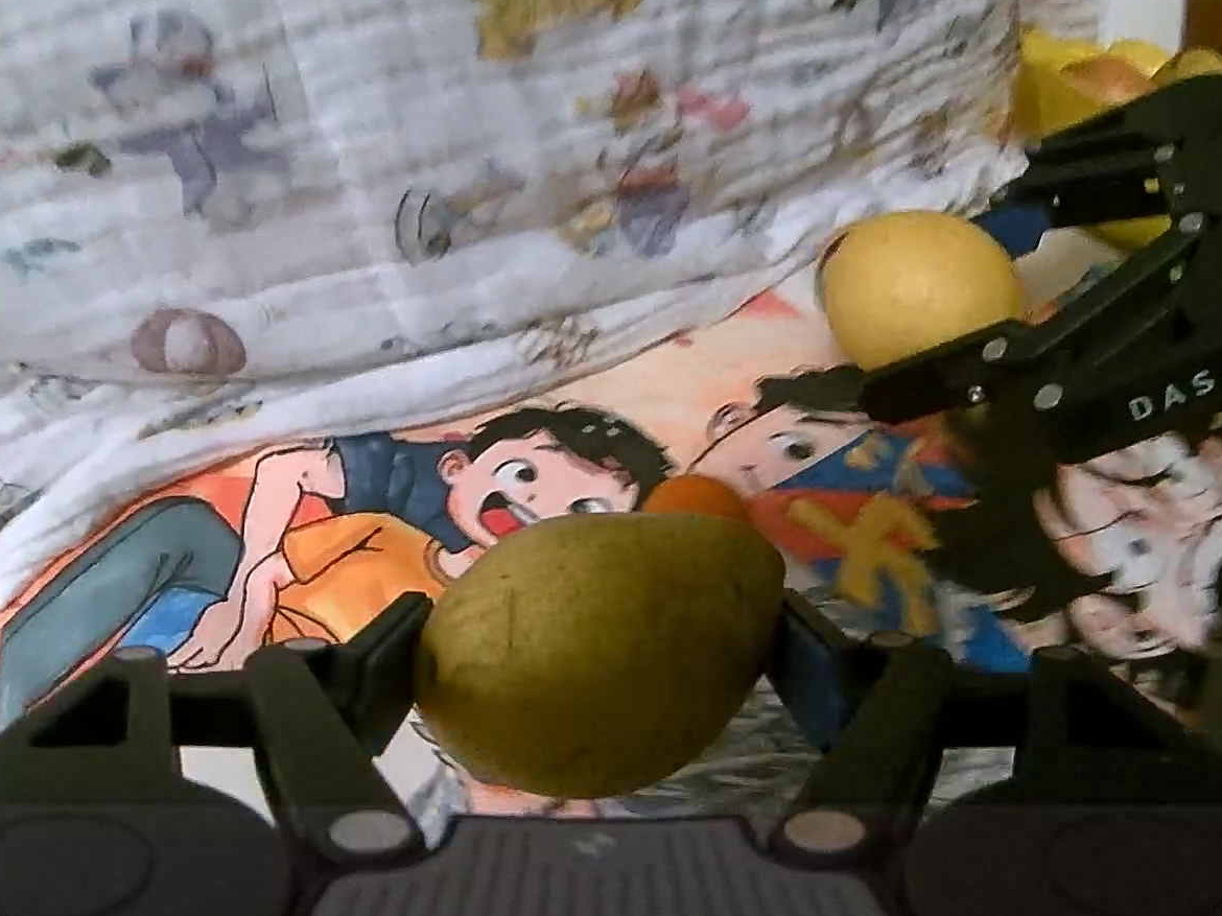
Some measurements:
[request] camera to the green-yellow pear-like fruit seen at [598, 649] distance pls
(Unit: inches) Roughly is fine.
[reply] It's 5 inches away.
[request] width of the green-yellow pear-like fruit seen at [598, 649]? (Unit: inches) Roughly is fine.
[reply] That'd be about 2 inches.
